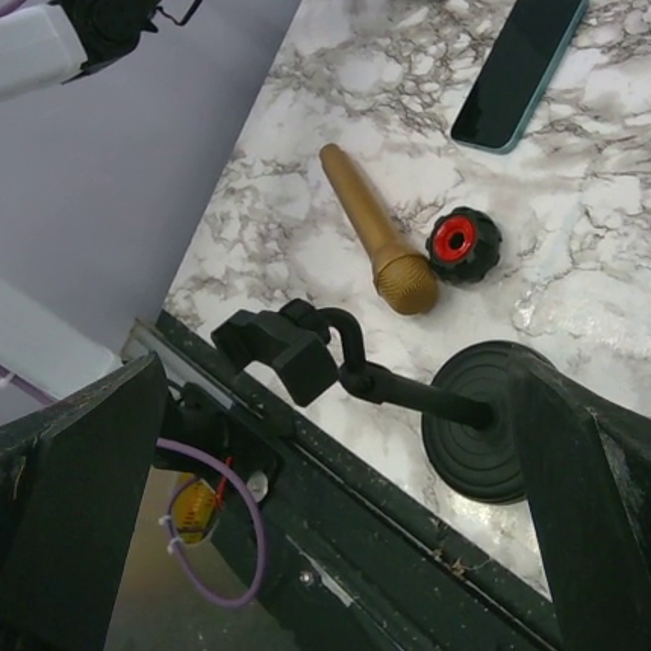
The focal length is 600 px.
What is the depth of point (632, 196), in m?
0.404
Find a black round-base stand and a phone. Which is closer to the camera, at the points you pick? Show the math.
Black round-base stand: pixel (477, 460), depth: about 40.2 cm
Phone: pixel (544, 18), depth: about 49.2 cm
Compare the depths: 40.2 < 49.2
Closer: black round-base stand
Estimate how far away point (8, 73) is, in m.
0.452
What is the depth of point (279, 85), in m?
0.772
